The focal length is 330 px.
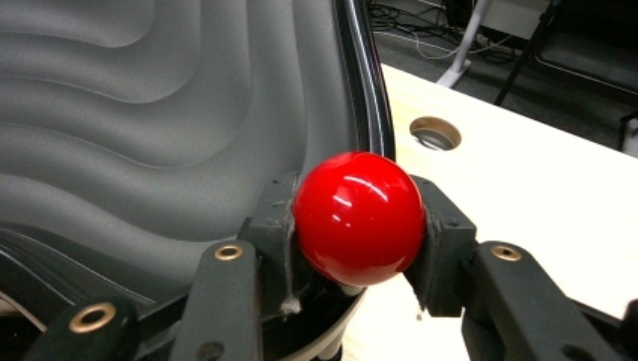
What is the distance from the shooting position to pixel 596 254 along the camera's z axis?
236 mm

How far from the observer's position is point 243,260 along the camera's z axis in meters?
0.07

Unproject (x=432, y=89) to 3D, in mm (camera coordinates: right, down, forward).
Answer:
(128, -101, 366)

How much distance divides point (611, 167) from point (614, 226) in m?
0.07

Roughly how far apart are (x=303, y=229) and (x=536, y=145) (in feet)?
1.04

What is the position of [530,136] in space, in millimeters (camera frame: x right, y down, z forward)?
(210, -43, 322)

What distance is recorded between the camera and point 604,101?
4.868ft

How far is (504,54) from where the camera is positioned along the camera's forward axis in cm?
172.0

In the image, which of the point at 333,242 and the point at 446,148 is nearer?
the point at 333,242

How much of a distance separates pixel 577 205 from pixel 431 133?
13.6 centimetres

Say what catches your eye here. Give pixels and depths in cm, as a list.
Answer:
- red knob (358, 218): 7.6 cm

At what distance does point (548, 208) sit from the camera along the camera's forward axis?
0.26 m

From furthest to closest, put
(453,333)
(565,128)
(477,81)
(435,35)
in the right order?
(435,35)
(477,81)
(565,128)
(453,333)

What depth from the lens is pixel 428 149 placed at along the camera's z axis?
30.1 centimetres

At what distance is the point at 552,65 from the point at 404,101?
0.81 m

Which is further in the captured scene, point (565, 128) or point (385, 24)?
point (385, 24)

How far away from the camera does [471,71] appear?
1.59 metres

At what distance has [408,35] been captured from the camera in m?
1.81
